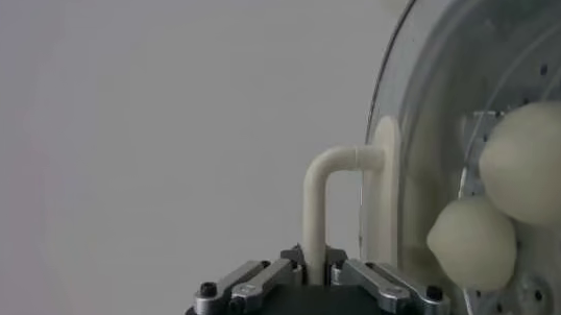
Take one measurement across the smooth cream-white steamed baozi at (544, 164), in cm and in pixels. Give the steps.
Actual size ≈ 7.6 cm
Opposite edges: (544, 101), (544, 226)
Size in pixels = 226 - 101 = 125 px
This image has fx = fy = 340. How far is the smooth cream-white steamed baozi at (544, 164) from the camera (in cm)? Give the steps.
Depth = focal length · actual size / size in pixels = 340 · 7.6 / 125 = 20.7 cm
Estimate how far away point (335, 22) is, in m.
0.56
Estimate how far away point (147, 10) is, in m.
0.55
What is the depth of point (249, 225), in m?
0.55
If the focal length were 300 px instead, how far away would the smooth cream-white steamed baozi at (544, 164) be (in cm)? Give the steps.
Depth = focal length · actual size / size in pixels = 300 · 7.6 / 125 = 18.2 cm
